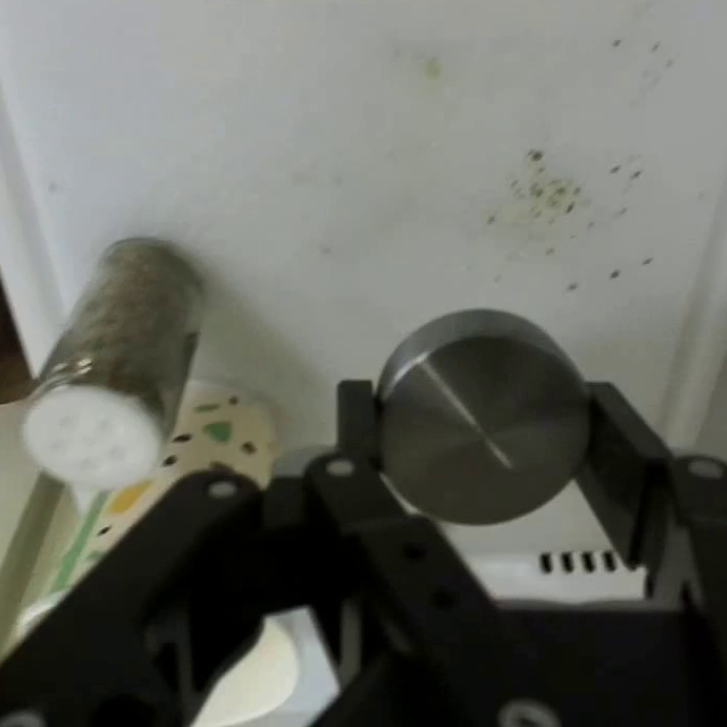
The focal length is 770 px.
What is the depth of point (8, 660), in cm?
8.4
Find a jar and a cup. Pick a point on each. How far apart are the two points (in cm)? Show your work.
Jar: pixel (126, 332), depth ≈ 23.4 cm
Cup: pixel (221, 432), depth ≈ 29.6 cm
Gap across the image ≈ 4.2 cm
Depth gap = 29.6 - 23.4 = 6.2 cm
Total distance = √(gap across the image² + depth gap²) = √(4.2² + 6.2²) = 7.5 cm
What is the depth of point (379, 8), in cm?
23.5
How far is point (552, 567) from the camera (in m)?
0.393
